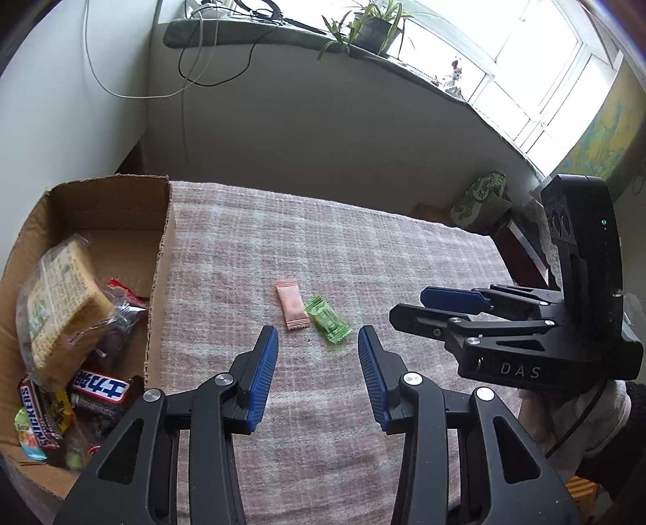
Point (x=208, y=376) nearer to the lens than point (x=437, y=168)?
yep
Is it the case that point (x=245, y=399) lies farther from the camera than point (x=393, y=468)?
nope
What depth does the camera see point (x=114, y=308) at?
12.5 cm
